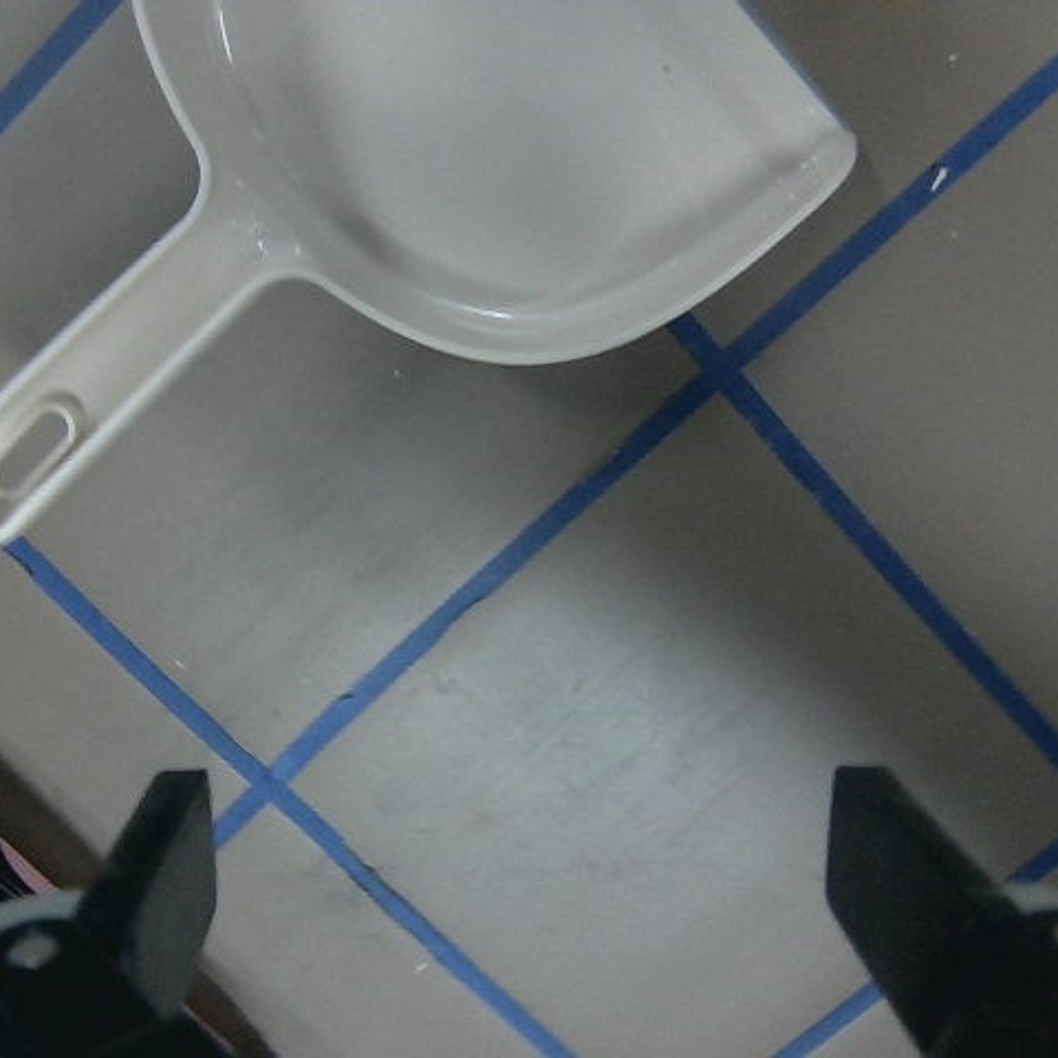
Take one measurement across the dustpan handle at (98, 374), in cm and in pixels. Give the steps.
Real size ≈ 3.0 cm
Endpoints: (60, 336), (138, 414)
Size in pixels = √((138 − 60)² + (414 − 336)²) = 110 px
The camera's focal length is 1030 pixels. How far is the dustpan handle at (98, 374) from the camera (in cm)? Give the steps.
Depth = focal length × real size / size in pixels = 1030 × 3.0 / 110 = 28.1 cm
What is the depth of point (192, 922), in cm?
13.2
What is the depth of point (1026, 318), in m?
0.366
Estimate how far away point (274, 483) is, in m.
0.385
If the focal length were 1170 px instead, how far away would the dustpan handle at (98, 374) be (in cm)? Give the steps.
Depth = focal length × real size / size in pixels = 1170 × 3.0 / 110 = 31.9 cm
